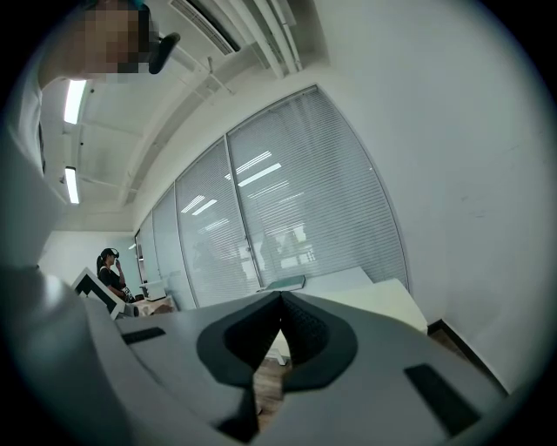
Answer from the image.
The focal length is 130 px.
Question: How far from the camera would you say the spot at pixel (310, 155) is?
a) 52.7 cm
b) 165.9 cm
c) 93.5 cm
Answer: c) 93.5 cm

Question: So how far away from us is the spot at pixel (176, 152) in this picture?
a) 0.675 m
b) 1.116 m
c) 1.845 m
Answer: c) 1.845 m

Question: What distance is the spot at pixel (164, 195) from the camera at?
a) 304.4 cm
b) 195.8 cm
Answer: b) 195.8 cm

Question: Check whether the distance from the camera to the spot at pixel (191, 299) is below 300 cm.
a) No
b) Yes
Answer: b) Yes

